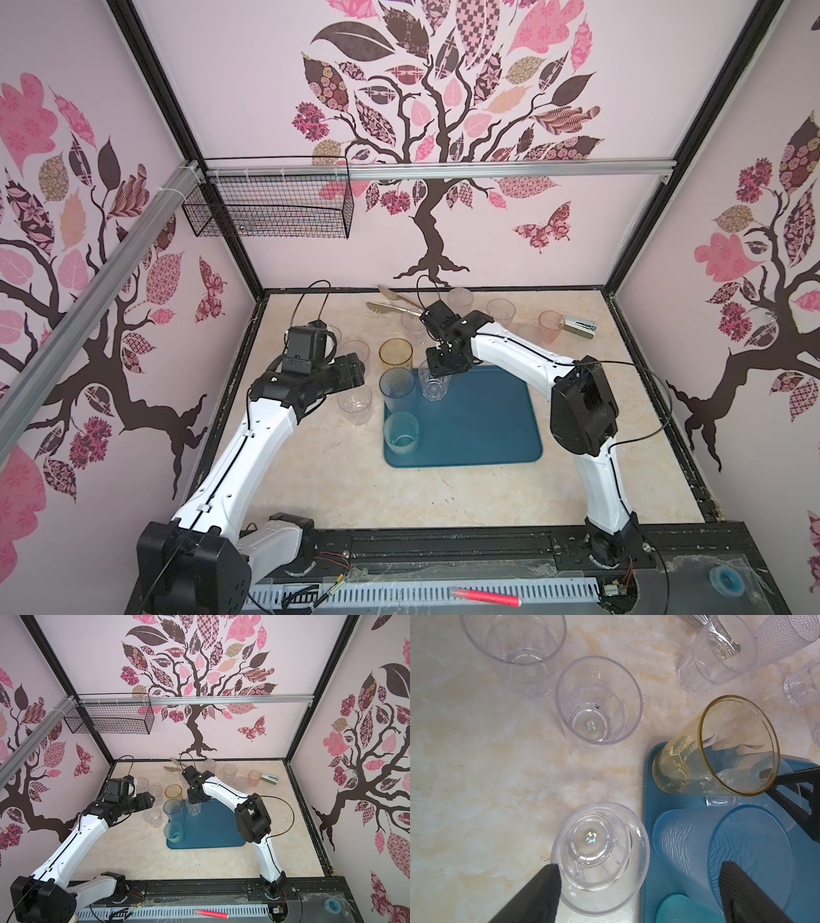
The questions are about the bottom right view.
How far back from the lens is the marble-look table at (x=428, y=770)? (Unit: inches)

The marble-look table at (x=428, y=770) sits about 9 inches away.

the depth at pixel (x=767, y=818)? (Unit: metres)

Roughly 0.17 metres.

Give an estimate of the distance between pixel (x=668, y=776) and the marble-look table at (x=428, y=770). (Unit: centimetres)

Close to 25 centimetres.

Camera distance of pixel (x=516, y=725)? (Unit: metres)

Roughly 0.26 metres from the viewpoint.

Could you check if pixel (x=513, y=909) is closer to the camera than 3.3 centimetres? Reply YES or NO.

NO

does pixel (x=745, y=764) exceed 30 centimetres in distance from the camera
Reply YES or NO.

NO

